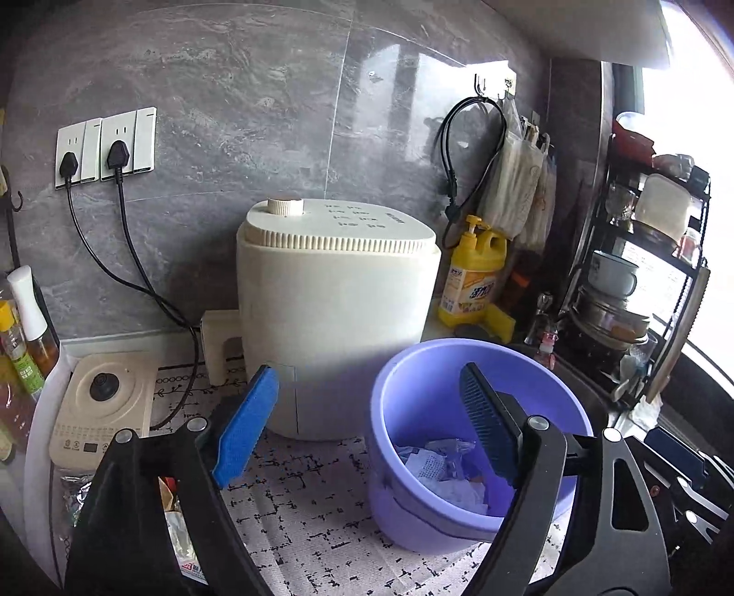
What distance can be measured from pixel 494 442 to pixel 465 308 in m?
0.532

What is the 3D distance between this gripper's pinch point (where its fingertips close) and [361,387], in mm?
160

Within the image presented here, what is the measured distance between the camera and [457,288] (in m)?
0.558

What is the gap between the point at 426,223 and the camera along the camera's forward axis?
530mm

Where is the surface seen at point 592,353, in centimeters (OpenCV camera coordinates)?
(51.1, 13.4, 47.6)

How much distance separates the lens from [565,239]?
22.30 inches

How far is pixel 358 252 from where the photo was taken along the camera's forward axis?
0.211 meters

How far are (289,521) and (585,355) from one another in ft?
2.127

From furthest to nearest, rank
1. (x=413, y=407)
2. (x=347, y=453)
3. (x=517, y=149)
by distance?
1. (x=517, y=149)
2. (x=347, y=453)
3. (x=413, y=407)

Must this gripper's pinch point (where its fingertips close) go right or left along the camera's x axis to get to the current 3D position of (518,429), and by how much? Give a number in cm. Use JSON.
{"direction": "right", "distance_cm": 4.8}

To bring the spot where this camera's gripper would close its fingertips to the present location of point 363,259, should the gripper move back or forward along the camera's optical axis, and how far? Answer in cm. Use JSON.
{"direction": "forward", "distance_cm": 8.4}

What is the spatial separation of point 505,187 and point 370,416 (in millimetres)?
522

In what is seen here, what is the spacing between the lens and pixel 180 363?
15.05 inches

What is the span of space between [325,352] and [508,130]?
56.2 cm

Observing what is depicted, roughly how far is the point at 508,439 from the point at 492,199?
546mm

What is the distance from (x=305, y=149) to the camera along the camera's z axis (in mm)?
366

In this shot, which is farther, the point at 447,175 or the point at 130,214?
the point at 447,175

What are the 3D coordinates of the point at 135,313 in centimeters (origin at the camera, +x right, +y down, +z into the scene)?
(-36.6, 3.2, 33.7)

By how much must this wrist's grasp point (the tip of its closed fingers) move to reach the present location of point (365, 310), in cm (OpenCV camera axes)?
(0.0, -2.1, 10.6)

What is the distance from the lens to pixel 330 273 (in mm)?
213

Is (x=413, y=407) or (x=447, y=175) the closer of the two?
(x=413, y=407)

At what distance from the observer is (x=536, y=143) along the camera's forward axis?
49.2cm

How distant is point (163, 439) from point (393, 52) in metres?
0.537

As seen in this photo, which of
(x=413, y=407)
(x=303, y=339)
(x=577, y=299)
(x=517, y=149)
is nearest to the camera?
(x=303, y=339)

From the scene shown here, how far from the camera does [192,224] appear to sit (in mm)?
336

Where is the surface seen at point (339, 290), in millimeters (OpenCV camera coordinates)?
(-21, -3, 221)

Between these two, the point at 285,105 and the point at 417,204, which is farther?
the point at 417,204
